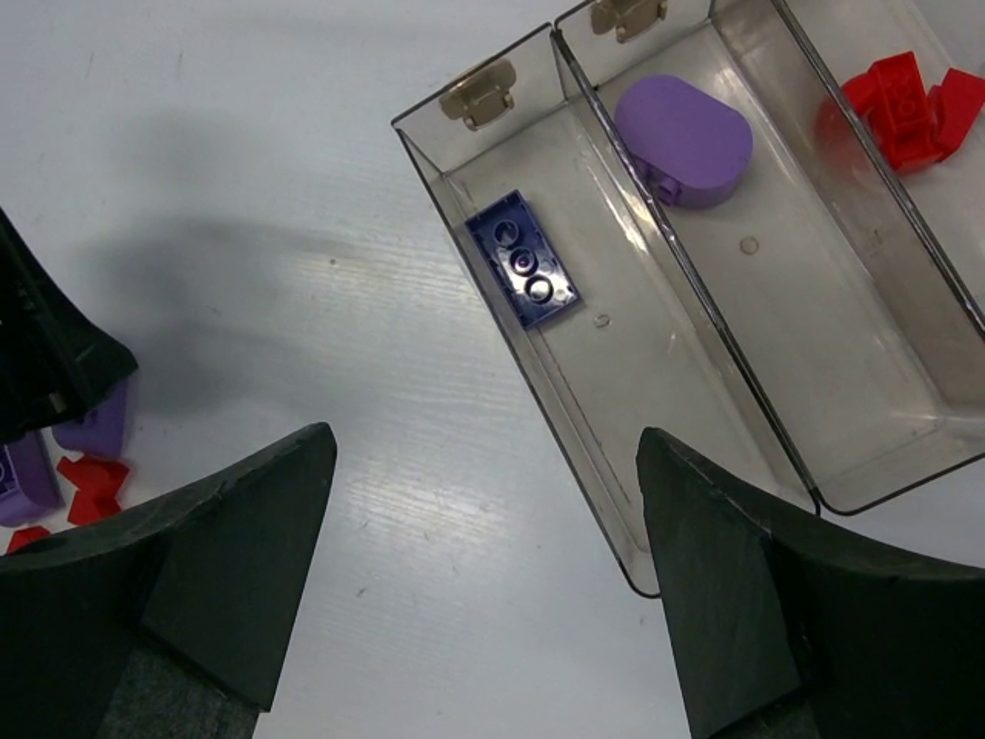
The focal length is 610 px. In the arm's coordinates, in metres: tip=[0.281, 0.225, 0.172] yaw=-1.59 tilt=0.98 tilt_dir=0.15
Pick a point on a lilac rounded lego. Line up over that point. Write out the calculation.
Lilac rounded lego: pixel (684, 139)
Where the gripper would land: (551, 431)
Gap right in the image ≈ 0.055 m
Gap up in the image ≈ 0.126 m
Image right, in the arm's axes = (cos(yaw), sin(yaw)) = (cos(-1.59), sin(-1.59)) = (-0.019, -1.000)
Image up, in the arm's axes = (-sin(yaw), cos(yaw)) = (1.000, -0.019)
Move = gap right × image right + gap up × image up = 0.055 × (-0.019, -1.000) + 0.126 × (1.000, -0.019) = (0.125, -0.057) m
New position = tip + move = (0.281, 0.225) + (0.125, -0.057) = (0.406, 0.168) m
Length of the move = √(0.125² + (-0.057)²) = 0.137 m
Lined up before moving (within 0.02 m)? 0.137 ≥ 0.02, so no
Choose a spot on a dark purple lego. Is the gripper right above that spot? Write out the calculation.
Dark purple lego: pixel (527, 259)
Where the gripper would land: (551, 431)
Gap right in the image ≈ -0.020 m
Gap up in the image ≈ 0.083 m
Image right, in the arm's axes = (cos(yaw), sin(yaw)) = (cos(-1.59), sin(-1.59)) = (-0.019, -1.000)
Image up, in the arm's axes = (-sin(yaw), cos(yaw)) = (1.000, -0.019)
Move = gap right × image right + gap up × image up = -0.020 × (-0.019, -1.000) + 0.083 × (1.000, -0.019) = (0.083, 0.018) m
New position = tip + move = (0.281, 0.225) + (0.083, 0.018) = (0.364, 0.243) m
Length of the move = √(0.083² + 0.018²) = 0.085 m
Lined up (within 0.02 m)? 0.085 ≥ 0.02, so no
